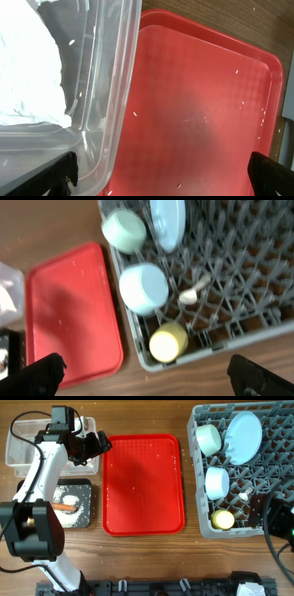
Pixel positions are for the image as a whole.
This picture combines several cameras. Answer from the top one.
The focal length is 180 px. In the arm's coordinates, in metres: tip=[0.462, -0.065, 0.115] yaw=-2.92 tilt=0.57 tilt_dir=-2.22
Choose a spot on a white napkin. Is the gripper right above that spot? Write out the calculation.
White napkin: pixel (22, 71)
Going straight down, the gripper lands at: (118, 119)
Error right in the picture ~ -0.080 m
Error up in the picture ~ 0.050 m
Picture right, in the arm's axes = (cos(yaw), sin(yaw)) = (cos(-2.92), sin(-2.92)) = (-0.976, -0.220)
Picture up, in the arm's axes = (-sin(yaw), cos(yaw)) = (0.220, -0.976)
Move = error right * picture right + error up * picture up = -0.080 * (-0.976, -0.220) + 0.050 * (0.220, -0.976) = (0.089, -0.031) m
Goal = tip + move = (0.462, -0.065) + (0.089, -0.031) = (0.551, -0.096) m
Length of the move = sqrt(0.089**2 + (-0.031)**2) = 0.094 m
Lined up (within 0.02 m)? 0.094 >= 0.02, so no
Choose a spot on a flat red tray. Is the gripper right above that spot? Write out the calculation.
Flat red tray: pixel (207, 109)
Going straight down, the gripper lands at: (118, 119)
Error right in the picture ~ 0.134 m
Error up in the picture ~ 0.003 m
Picture right, in the arm's axes = (cos(yaw), sin(yaw)) = (cos(-2.92), sin(-2.92)) = (-0.976, -0.220)
Picture up, in the arm's axes = (-sin(yaw), cos(yaw)) = (0.220, -0.976)
Move = error right * picture right + error up * picture up = 0.134 * (-0.976, -0.220) + 0.003 * (0.220, -0.976) = (-0.130, -0.032) m
Goal = tip + move = (0.462, -0.065) + (-0.130, -0.032) = (0.332, -0.097) m
Length of the move = sqrt((-0.130)**2 + (-0.032)**2) = 0.134 m
Lined up (within 0.02 m)? 0.134 >= 0.02, so no
